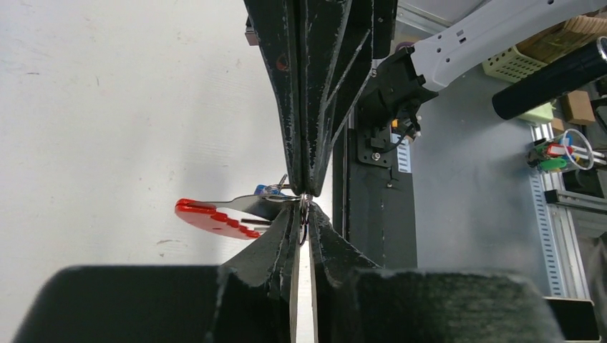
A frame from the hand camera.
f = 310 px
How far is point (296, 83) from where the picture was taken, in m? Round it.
0.12 m

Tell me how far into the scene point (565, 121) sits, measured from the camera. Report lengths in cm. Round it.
234 cm

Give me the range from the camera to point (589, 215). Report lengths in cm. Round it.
77 cm

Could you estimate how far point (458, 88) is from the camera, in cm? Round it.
69 cm

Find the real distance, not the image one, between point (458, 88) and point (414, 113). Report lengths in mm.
290 mm

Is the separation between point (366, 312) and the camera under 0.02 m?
No

